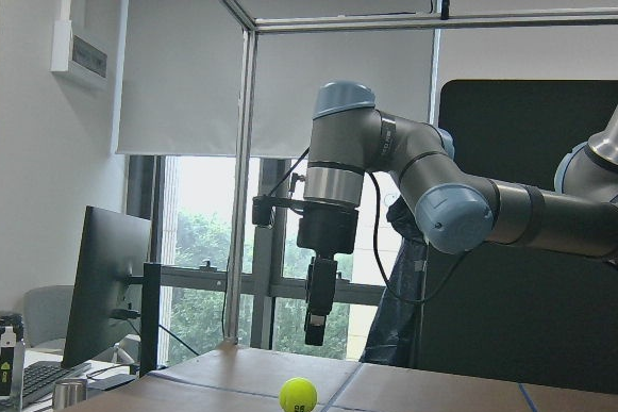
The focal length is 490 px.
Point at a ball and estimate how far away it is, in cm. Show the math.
Location: (299, 393)
Edge pixels: (284, 410), (311, 383)
Size in pixels = √((311 − 284)² + (410 − 383)²) = 38 px
Real size ≈ 6.5 cm
Distance from the camera = focal length × real size ÷ size in pixels = 490 × 6.5 ÷ 38 = 83.8 cm
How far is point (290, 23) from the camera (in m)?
1.366
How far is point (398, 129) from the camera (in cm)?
60.0
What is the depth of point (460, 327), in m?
2.101
